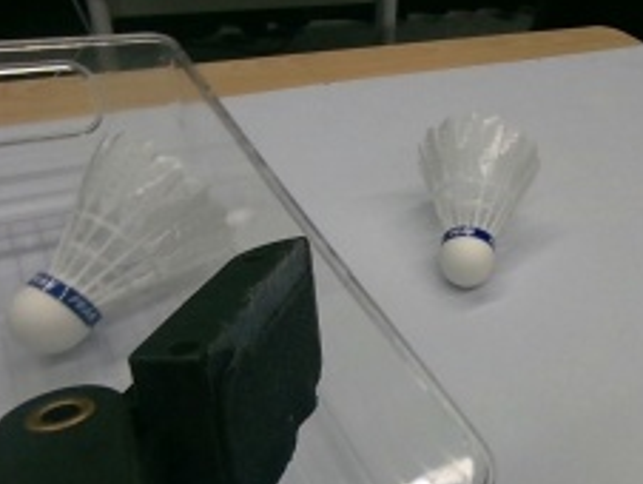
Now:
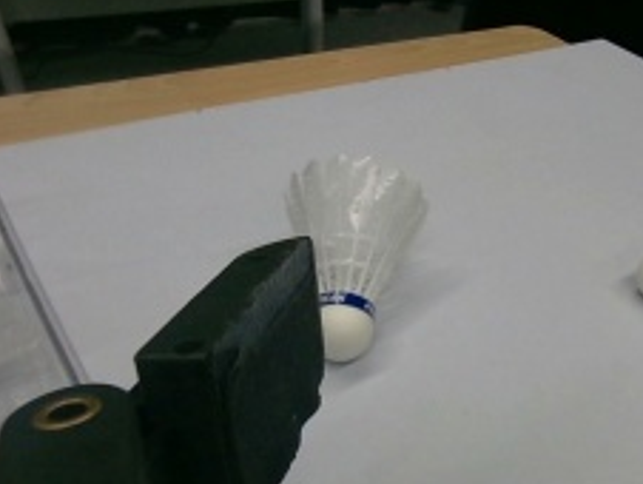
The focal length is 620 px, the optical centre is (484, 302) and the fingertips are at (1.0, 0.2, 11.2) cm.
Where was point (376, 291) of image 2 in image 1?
[497, 231]
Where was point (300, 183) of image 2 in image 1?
[435, 137]
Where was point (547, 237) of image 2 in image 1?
[635, 204]
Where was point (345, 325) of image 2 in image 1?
[473, 254]
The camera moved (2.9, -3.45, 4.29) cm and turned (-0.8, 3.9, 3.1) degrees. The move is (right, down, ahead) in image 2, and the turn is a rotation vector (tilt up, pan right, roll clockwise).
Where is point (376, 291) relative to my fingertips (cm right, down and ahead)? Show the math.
In image 1: (497, 231)
Lens distortion: small
Corrected for the turn = (497, 231) rotated by (0.8, -3.9, -3.1) degrees = (451, 223)
Parallax in x = 451 - 376 = 75 px
Pixels from centre = 451 - 484 = -33 px
Depth = (focal length × move right - pixels from centre × move ahead) / parallax = (620 × 2.9 - (-33) × 4.29) / 75 = (1798 - (-141.57)) / 75 = 1939.57 / 75 = 25.9 cm
Right of the camera = (x - centre x) × depth / focal length = (376 - 484) × 25.9 / 620 = -4.5 cm
Down from the camera = (y - centre y) × depth / focal length = (291 - 302) × 25.9 / 620 = -0.5 cm
From the fingertips = (right, down, depth) - fingertips = (-4.5, -0.5, 25.9) - (1.0, 0.2, 11.2) = (-5.5, -0.7, 14.7) cm
Between the fingers? no
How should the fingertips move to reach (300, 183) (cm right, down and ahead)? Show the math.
In image 1: (435, 137)
Lens distortion: small
Corrected for the turn = (435, 137) rotated by (0.8, -3.9, -3.1) degrees = (383, 130)
Parallax in x = 383 - 300 = 83 px
Pixels from centre = 383 - 484 = -101 px
Depth = (focal length × move right - pixels from centre × move ahead) / parallax = (620 × 2.9 - (-101) × 4.29) / 83 = (1798 - (-433.29)) / 83 = 2231.29 / 83 = 26.9 cm
Right of the camera = (x - centre x) × depth / focal length = (300 - 484) × 26.9 / 620 = -8.0 cm
Down from the camera = (y - centre y) × depth / focal length = (183 - 302) × 26.9 / 620 = -5.2 cm
From the fingertips = (right, down, depth) - fingertips = (-8.0, -5.2, 26.9) - (1.0, 0.2, 11.2) = (-9.0, -5.4, 15.7) cm
Between the fingers? no
